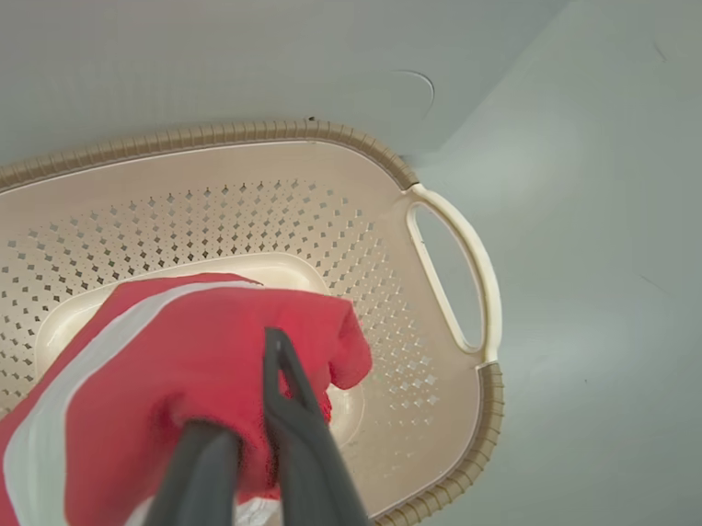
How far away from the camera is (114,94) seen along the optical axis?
233 mm

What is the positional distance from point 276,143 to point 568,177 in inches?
15.96

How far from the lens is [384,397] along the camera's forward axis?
29.9cm

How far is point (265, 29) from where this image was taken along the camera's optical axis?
0.766 ft

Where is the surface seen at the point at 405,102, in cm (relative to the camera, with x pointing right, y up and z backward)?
(4.0, 12.2, -35.6)

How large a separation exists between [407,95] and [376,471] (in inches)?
10.18

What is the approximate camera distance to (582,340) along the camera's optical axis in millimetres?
466

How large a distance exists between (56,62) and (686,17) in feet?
3.12

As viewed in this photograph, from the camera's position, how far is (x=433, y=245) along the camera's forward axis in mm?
439

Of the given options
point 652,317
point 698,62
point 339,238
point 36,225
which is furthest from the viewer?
point 698,62

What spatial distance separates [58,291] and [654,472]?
517mm

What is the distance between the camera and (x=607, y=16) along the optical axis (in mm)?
719

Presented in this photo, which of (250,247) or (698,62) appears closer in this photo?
(250,247)

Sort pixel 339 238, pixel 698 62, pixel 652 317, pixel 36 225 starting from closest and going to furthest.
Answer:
1. pixel 36 225
2. pixel 339 238
3. pixel 652 317
4. pixel 698 62

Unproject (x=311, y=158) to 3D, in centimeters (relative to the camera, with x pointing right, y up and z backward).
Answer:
(-2.4, 6.2, -26.9)

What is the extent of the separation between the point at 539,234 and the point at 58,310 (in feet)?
1.48

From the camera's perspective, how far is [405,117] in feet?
1.23

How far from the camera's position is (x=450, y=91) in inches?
14.24

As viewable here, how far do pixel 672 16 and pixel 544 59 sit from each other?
1.085 feet

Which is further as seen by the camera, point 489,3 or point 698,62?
point 698,62

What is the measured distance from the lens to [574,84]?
0.63m

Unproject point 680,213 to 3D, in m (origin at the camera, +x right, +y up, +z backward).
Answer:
(0.382, 0.058, -0.597)
